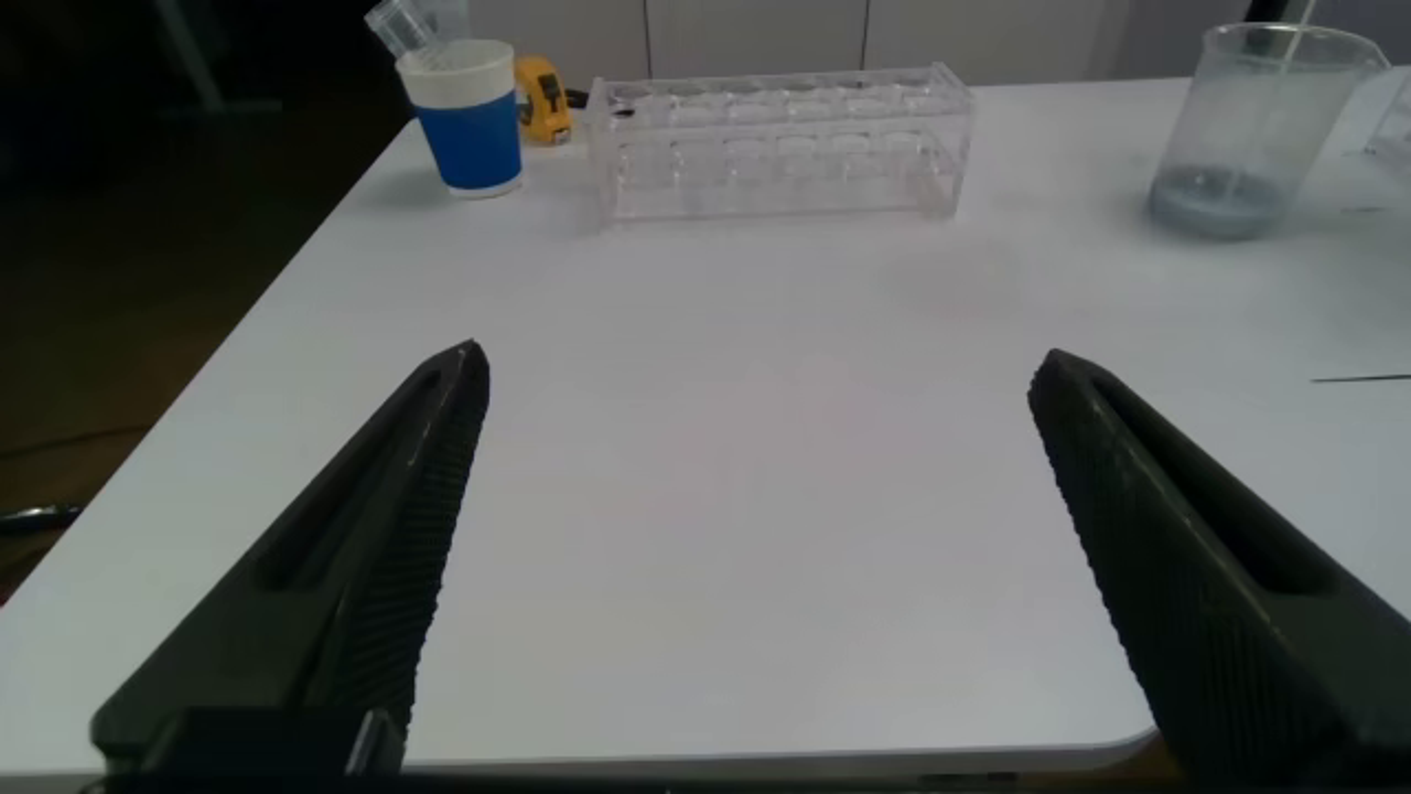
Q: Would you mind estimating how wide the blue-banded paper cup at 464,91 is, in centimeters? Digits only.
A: 6.1
